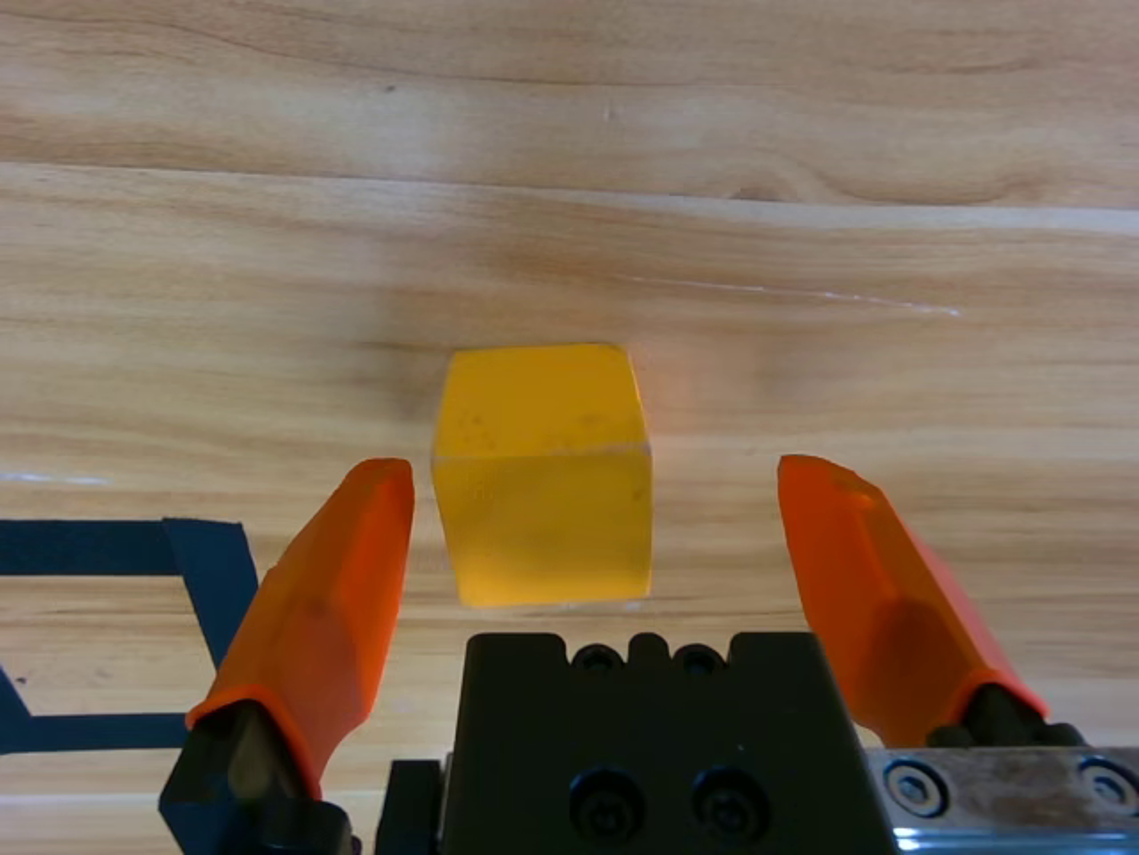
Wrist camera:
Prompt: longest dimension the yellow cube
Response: Approximately 5.4 cm

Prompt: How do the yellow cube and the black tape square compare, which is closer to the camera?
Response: The yellow cube

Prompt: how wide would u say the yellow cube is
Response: Approximately 3.8 cm

